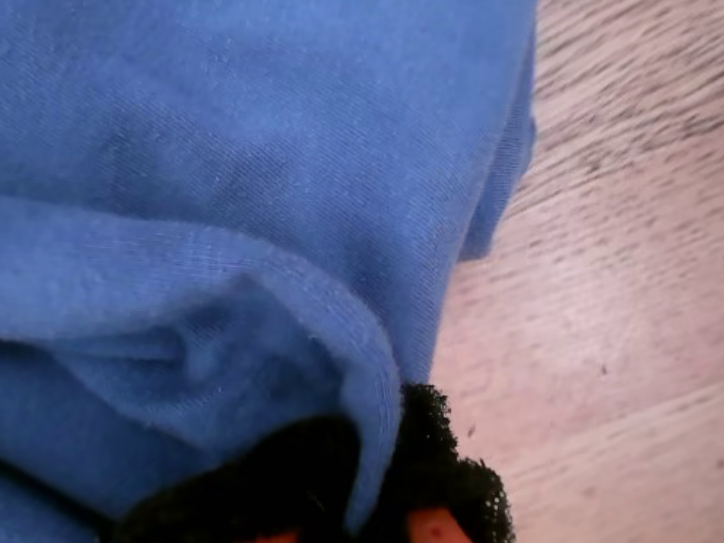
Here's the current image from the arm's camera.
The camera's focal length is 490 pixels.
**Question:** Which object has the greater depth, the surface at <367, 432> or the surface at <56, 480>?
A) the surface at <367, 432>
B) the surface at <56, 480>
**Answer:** B

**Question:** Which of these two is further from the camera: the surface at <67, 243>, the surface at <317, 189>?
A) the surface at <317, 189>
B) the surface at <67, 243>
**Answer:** A

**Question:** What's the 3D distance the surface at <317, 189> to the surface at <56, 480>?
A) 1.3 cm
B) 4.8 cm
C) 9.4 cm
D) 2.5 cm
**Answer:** C

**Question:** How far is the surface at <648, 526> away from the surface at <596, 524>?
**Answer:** 1.7 cm

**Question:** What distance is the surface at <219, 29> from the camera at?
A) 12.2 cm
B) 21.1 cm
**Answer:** A

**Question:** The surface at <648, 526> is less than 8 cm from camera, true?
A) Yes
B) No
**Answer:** B

